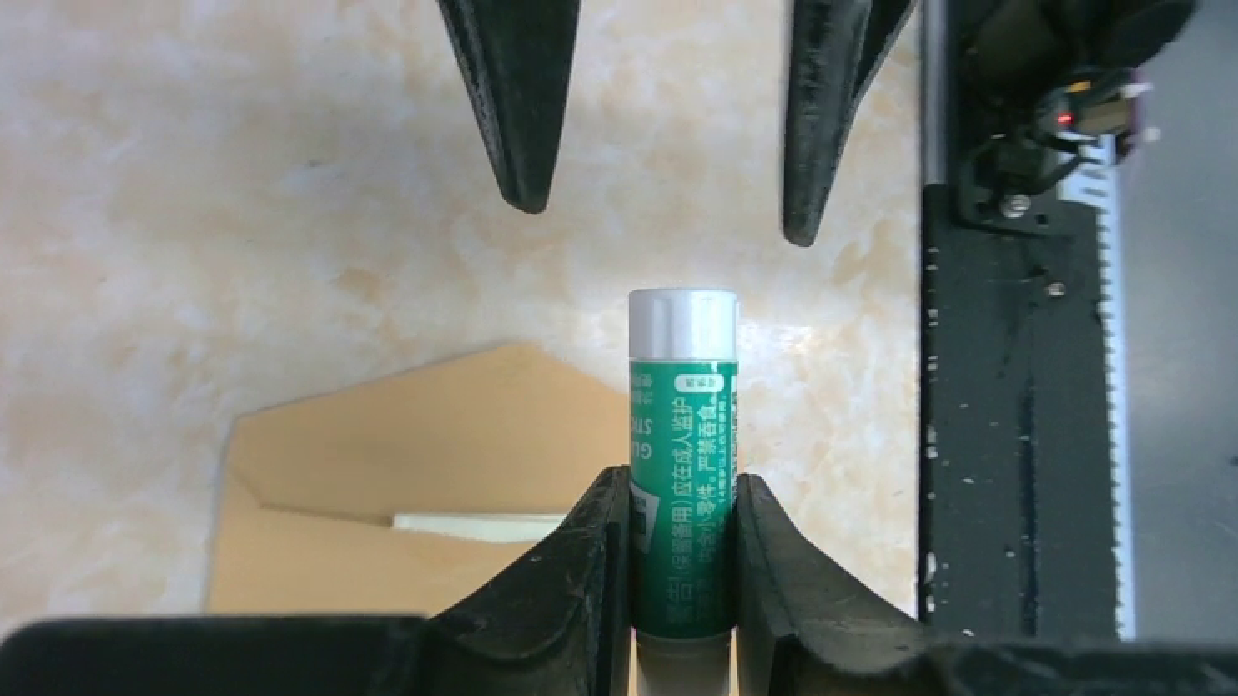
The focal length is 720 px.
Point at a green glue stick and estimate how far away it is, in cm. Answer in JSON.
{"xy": [683, 317], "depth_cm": 11.9}
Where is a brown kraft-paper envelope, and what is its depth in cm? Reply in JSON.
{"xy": [432, 441], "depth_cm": 30.9}
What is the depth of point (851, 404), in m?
0.37
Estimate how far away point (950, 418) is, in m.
0.38
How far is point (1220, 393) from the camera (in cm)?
43.2
